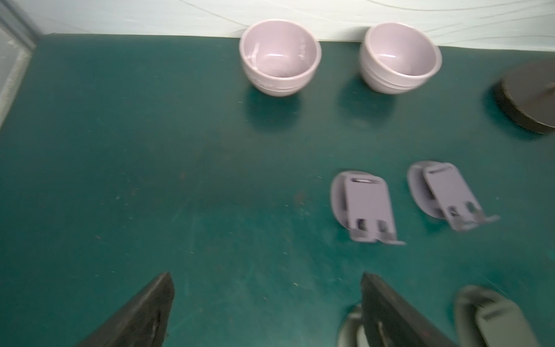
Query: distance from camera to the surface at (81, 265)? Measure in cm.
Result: Approximately 22.3 cm
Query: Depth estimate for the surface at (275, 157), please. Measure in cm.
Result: Approximately 30.0 cm
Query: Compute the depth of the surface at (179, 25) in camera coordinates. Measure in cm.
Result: Approximately 34.9 cm
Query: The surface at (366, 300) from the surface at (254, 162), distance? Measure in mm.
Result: Approximately 219 mm
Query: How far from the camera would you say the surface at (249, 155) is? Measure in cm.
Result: Approximately 29.7 cm
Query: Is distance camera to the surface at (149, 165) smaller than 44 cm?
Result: Yes
